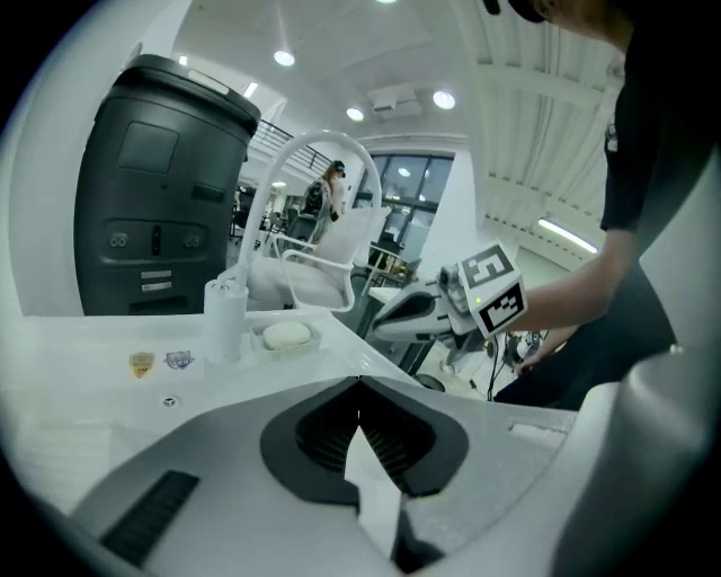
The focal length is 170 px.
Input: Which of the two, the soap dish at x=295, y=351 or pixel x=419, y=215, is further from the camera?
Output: Pixel x=419, y=215.
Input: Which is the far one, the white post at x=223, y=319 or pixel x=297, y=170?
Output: Pixel x=297, y=170.
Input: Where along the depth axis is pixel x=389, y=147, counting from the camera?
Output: Roughly 4.78 meters.
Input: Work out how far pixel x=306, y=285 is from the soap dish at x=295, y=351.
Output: Roughly 0.47 meters.
